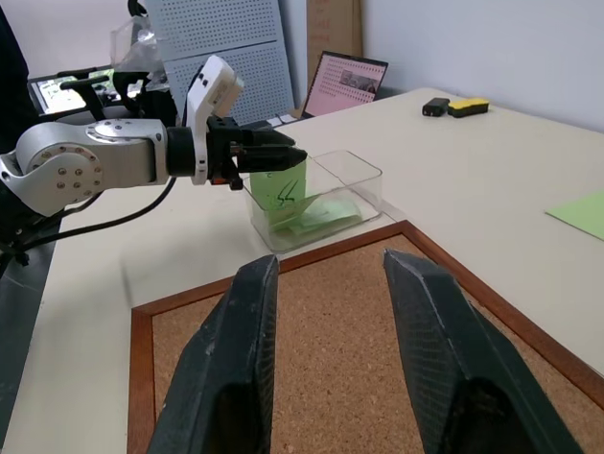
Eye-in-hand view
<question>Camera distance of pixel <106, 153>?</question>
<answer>Approximately 31.2 centimetres.</answer>
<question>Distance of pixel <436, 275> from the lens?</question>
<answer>Depth: 7.7 centimetres.</answer>
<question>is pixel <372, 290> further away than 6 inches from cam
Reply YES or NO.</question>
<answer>YES</answer>
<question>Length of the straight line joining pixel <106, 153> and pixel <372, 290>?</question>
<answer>Looks like 25.5 centimetres.</answer>
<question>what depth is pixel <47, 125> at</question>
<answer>It's about 30.3 centimetres away.</answer>
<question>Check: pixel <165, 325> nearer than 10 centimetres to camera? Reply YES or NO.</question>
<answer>NO</answer>
